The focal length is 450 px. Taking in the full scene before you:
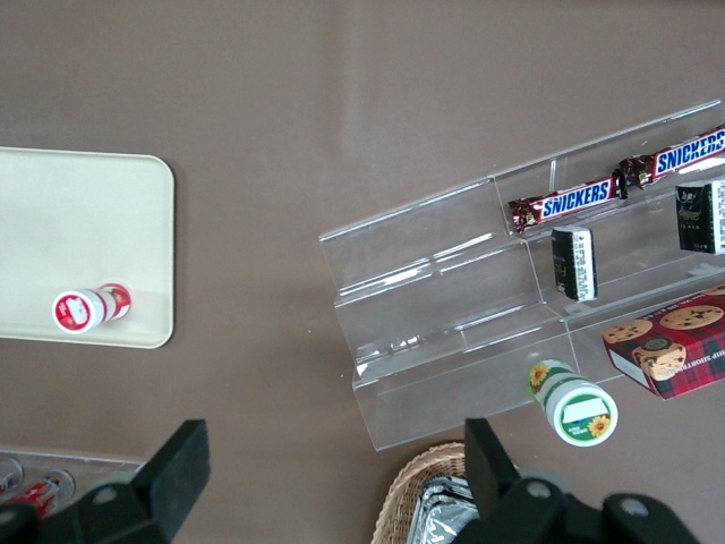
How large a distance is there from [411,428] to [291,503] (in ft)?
0.872

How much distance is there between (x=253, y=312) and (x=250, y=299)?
0.69 inches

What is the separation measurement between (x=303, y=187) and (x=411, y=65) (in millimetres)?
202

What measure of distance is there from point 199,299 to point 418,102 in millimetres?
386

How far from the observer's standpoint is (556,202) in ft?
1.654

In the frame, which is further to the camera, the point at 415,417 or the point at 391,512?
the point at 391,512

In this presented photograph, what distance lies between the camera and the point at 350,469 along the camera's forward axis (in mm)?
637

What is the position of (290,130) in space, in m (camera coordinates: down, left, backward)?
(-0.176, 0.100, -0.573)

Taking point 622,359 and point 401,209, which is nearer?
point 622,359

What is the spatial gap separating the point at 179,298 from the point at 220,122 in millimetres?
239

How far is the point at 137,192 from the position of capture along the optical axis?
0.594 metres

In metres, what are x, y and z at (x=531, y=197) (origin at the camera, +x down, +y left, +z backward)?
(-0.085, -0.195, -0.541)

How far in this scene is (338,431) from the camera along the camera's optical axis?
0.630 metres

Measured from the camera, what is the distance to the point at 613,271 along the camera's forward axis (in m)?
0.575

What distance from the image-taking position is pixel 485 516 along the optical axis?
0.329 feet

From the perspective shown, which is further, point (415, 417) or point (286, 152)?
point (286, 152)

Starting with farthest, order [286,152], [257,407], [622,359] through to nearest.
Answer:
1. [257,407]
2. [286,152]
3. [622,359]

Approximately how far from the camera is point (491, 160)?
0.567 m

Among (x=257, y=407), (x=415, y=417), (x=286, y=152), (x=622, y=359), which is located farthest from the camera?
(x=257, y=407)

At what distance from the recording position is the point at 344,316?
59.9 cm

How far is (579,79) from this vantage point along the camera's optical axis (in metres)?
0.553

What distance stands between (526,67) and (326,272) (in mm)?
355

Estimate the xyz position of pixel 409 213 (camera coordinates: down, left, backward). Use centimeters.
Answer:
(-7.1, -5.1, -57.7)
